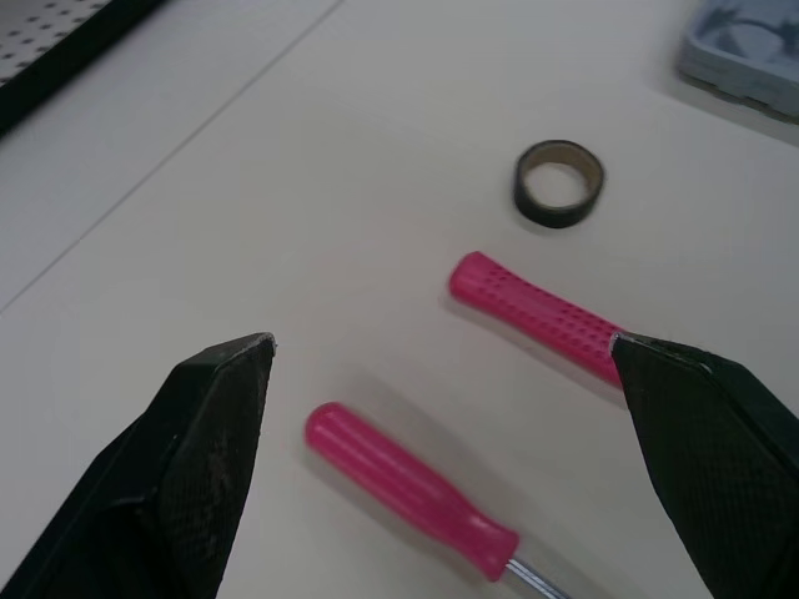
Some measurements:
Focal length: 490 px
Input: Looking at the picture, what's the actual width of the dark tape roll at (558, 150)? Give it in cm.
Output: 3.8
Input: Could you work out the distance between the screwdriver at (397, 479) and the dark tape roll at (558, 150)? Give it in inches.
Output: 6.5
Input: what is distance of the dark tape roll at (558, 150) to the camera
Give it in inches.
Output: 9.1
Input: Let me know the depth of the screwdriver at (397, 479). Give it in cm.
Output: 16.8
